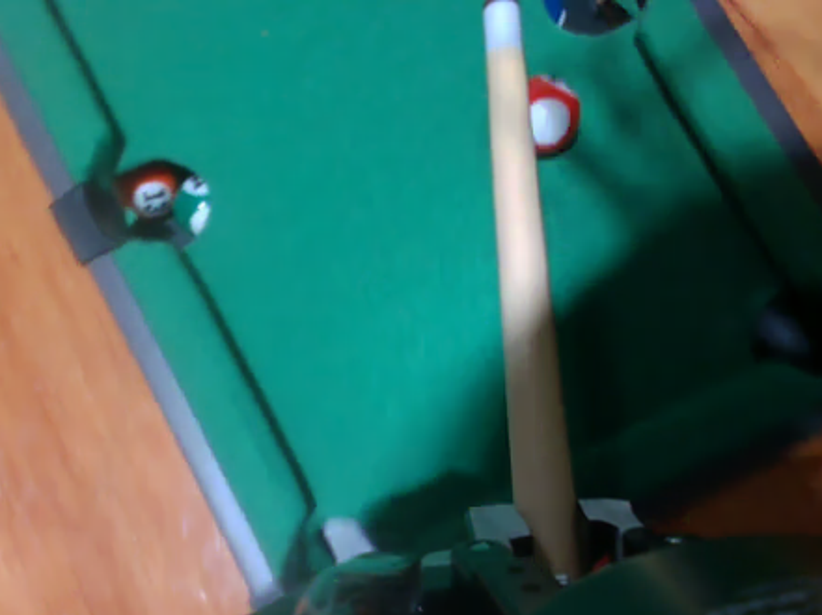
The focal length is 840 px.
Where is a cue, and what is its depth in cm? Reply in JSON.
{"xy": [543, 474], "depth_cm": 17.0}
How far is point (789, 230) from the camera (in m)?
0.29
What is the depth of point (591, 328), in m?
0.29
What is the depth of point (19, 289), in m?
0.34
